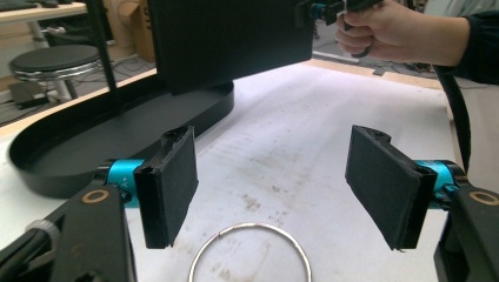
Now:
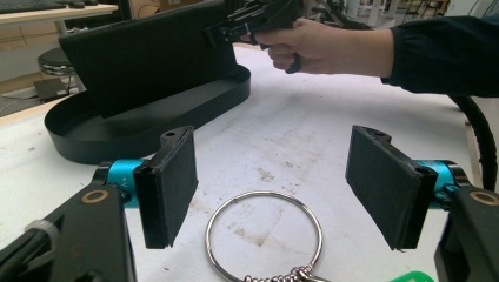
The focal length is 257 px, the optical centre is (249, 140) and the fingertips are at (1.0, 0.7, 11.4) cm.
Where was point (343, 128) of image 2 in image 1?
[330, 143]
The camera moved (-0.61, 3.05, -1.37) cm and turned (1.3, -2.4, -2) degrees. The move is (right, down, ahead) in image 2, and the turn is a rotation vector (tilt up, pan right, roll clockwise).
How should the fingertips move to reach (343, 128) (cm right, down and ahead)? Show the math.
Same point in image 1: (330, 143)
Lens distortion: small
Without the rotation = (330, 143) rotated by (-1.3, 2.4, 2) degrees = (342, 152)
Disparity in y = 152 − 128 = 24 px
Pixels from centre = 152 − 140 = 12 px
Depth = (focal length × move down − pixels from centre × move ahead) / disparity = (257 × 3.05 − 12 × (-1.37)) / 24 = (783.85 − (-16.44)) / 24 = 800.29 / 24 = 33.3 cm
Right of the camera = (x − centre x) × depth / focal length = (343 − 249) × 33.3 / 257 = 12.2 cm
Down from the camera = (y − centre y) × depth / focal length = (128 − 140) × 33.3 / 257 = -1.6 cm
From the fingertips = (right, down, depth) − fingertips = (12.2, -1.6, 33.3) − (1.0, 0.7, 11.4) = (11.2, -2.3, 21.9) cm
Between the fingers? no
